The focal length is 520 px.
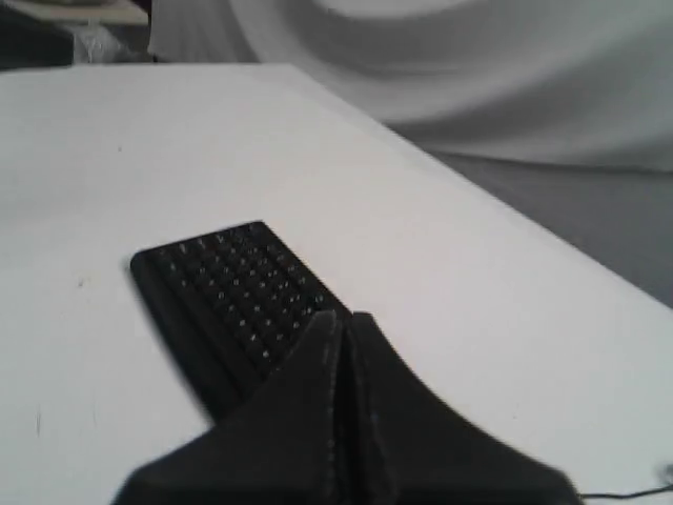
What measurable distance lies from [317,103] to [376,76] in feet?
1.538

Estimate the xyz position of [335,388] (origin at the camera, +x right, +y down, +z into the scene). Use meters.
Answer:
(0.000, 0.026, 0.086)

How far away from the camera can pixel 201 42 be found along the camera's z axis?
164.6 cm

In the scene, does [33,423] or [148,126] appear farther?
[148,126]

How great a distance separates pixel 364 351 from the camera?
0.094 meters

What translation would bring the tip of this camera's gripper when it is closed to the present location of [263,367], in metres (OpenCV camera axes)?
(-0.057, 0.071, 0.279)

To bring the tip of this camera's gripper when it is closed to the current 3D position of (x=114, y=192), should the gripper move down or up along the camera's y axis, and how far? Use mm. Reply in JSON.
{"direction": "up", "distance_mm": 80}

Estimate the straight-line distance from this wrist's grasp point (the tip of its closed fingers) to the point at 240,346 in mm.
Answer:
309

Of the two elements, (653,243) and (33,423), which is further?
(653,243)

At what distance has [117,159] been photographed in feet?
2.199

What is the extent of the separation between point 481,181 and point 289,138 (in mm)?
626

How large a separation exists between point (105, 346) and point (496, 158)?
1035 mm

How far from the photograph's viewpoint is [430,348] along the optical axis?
1.591ft

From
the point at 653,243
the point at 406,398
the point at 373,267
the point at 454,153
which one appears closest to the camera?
the point at 406,398

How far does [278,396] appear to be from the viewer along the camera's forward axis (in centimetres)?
7.8

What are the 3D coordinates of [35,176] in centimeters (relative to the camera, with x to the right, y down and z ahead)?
(-34.4, -6.4, 60.0)

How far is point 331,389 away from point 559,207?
1177mm

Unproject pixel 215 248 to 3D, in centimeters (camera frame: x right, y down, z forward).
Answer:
(-11.8, 1.7, 50.9)

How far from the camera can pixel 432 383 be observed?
1.473ft

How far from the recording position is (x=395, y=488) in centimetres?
5.0

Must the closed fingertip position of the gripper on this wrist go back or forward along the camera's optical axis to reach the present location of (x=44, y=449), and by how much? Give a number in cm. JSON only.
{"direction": "forward", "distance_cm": 21.3}

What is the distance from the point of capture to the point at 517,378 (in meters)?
0.475

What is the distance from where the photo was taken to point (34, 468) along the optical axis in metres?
0.321

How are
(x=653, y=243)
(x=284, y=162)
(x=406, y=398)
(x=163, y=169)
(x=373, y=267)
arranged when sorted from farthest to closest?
(x=653, y=243) → (x=284, y=162) → (x=163, y=169) → (x=373, y=267) → (x=406, y=398)

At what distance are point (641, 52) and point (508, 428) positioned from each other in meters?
0.814

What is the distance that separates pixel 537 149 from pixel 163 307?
956 millimetres

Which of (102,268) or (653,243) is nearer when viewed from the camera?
(102,268)
